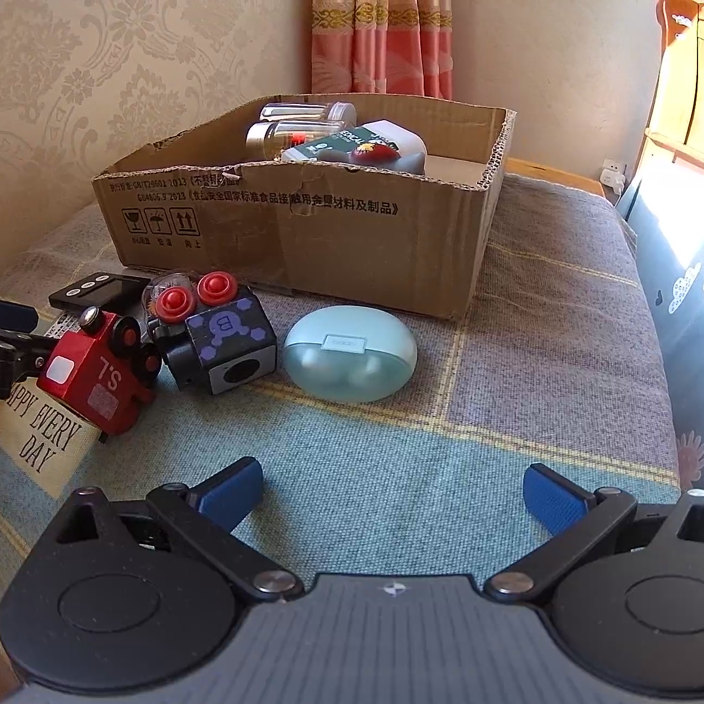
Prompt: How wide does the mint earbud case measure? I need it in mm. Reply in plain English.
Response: Best guess: 58 mm.

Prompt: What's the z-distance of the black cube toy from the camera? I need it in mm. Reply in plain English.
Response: Roughly 158 mm.

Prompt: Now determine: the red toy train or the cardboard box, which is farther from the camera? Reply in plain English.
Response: The cardboard box lies farther out.

